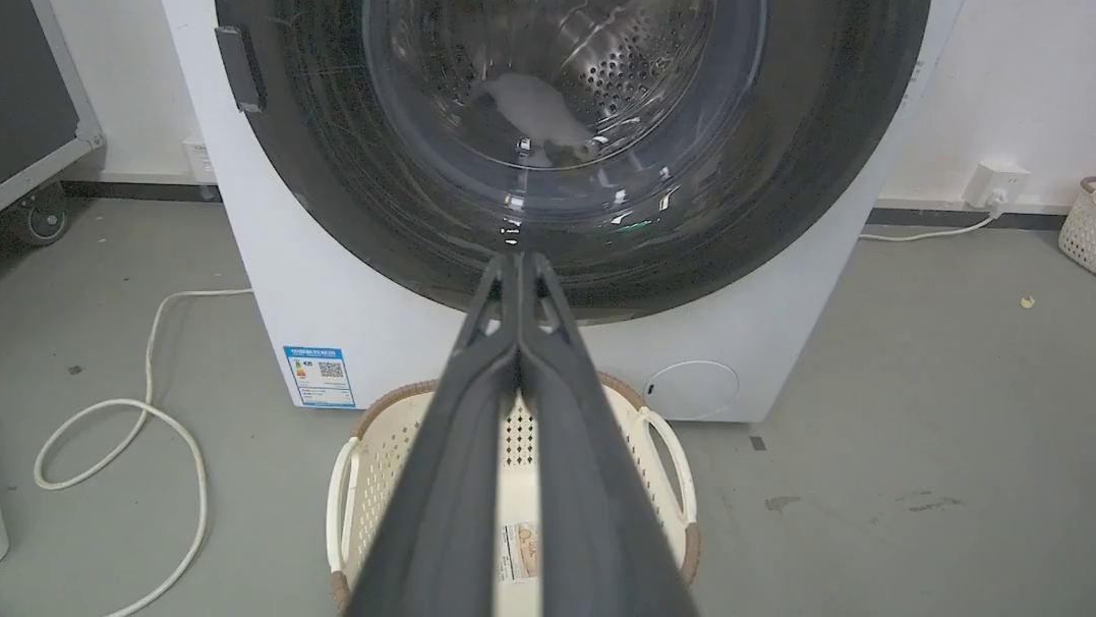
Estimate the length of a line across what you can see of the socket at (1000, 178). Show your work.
Physical span ≈ 10.5 cm
Endpoints: (984, 208), (1009, 162)
Apparent span = √((1009 − 984)² + (208 − 162)²) = 52 px
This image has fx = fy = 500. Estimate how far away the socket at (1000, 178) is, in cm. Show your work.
Distance from the camera = focal length × physical span ÷ apparent span = 500 × 10.5 ÷ 52 = 101.0 cm
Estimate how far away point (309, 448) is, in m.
0.62
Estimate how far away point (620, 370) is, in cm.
58.3
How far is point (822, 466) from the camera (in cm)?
62.2
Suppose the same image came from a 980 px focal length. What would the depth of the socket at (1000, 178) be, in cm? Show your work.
Distance from the camera = focal length × physical span ÷ apparent span = 980 × 10.5 ÷ 52 = 197.9 cm
